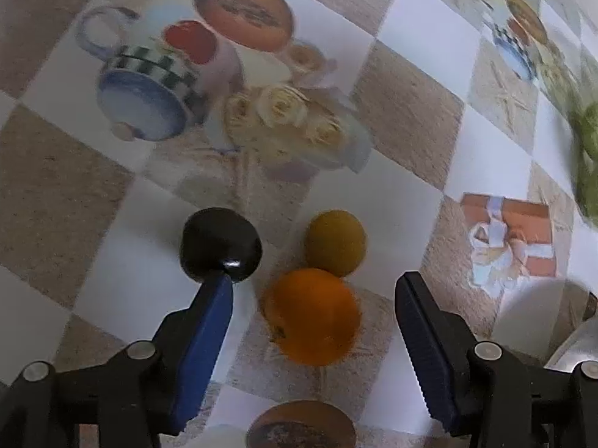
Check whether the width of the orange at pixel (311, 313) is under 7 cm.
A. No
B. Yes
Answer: B
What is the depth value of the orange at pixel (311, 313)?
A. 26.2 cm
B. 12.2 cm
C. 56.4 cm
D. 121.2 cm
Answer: B
